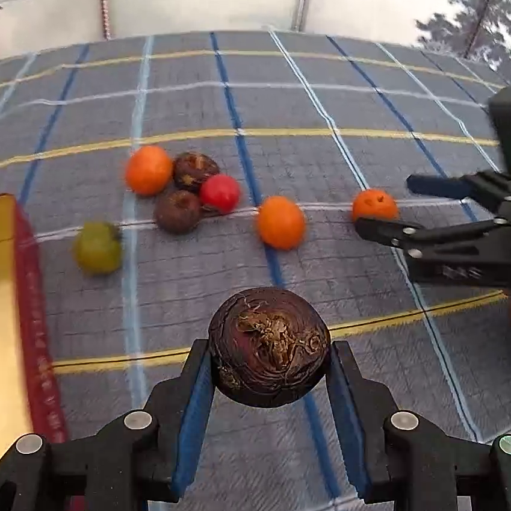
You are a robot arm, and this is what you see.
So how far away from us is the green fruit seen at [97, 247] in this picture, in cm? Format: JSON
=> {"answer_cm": 22.1}
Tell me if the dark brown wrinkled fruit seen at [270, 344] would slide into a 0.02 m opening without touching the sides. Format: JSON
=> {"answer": false}
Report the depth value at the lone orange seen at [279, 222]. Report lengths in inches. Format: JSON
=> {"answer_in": 9.9}
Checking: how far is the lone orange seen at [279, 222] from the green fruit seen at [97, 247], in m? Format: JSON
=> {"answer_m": 0.123}
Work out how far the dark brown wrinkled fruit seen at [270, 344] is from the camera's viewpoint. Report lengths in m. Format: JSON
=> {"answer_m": 0.107}
